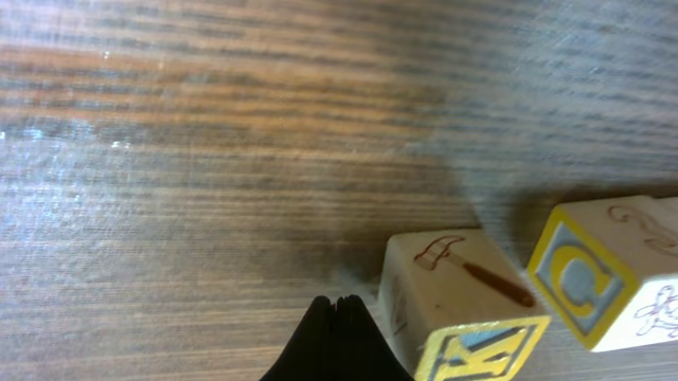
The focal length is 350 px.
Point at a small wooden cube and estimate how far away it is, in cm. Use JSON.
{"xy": [604, 262], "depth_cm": 8.4}
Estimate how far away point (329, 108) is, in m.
0.073
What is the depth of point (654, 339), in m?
0.091
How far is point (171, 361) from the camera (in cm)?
11.4
